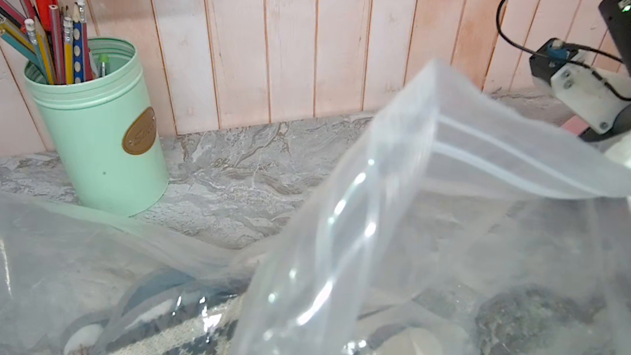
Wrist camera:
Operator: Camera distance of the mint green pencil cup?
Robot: about 14.4 inches
